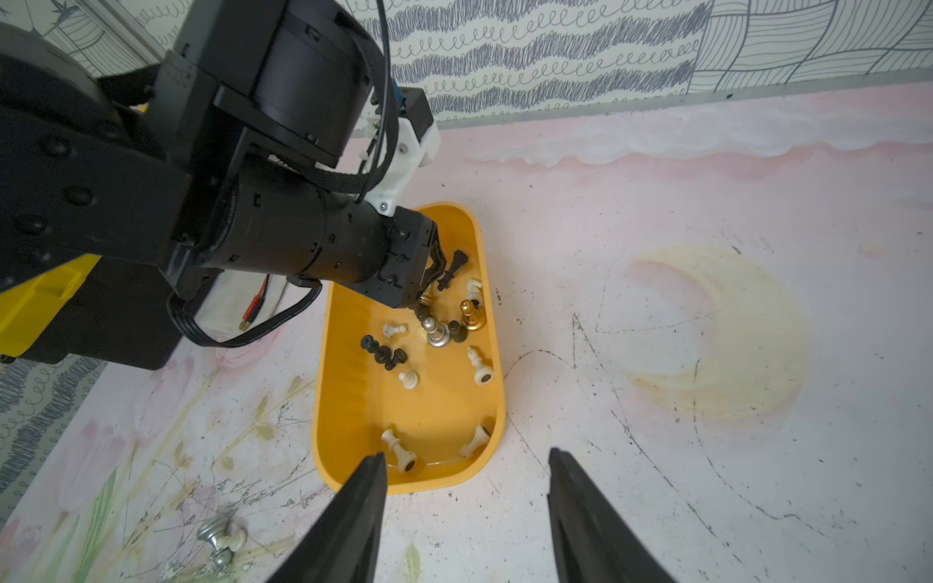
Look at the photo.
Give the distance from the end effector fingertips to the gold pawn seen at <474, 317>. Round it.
24 cm
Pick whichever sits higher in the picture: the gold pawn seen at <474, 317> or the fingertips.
the gold pawn seen at <474, 317>
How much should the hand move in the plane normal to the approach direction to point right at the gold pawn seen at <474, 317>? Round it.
right: 1 cm, down: 9 cm
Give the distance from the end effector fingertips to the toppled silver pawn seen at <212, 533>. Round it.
36 cm
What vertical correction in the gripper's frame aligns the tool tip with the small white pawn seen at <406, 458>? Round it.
down: 17 cm
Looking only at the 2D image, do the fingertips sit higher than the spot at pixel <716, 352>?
no
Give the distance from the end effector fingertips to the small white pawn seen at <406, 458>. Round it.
22 cm
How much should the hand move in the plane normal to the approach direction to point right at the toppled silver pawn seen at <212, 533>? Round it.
left: 24 cm, down: 24 cm
